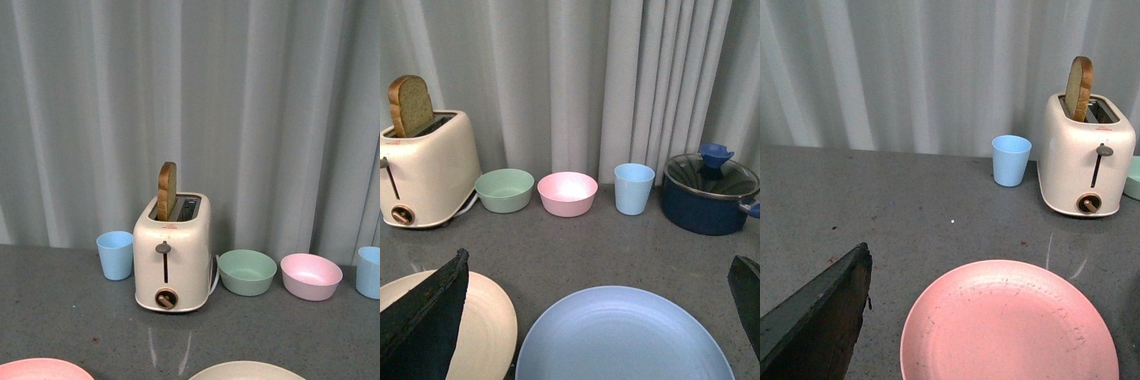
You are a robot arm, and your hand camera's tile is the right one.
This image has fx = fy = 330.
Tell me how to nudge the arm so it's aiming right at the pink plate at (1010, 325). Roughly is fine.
0.03 m right / 0.27 m down
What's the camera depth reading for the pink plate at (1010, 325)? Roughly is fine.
approximately 0.39 m
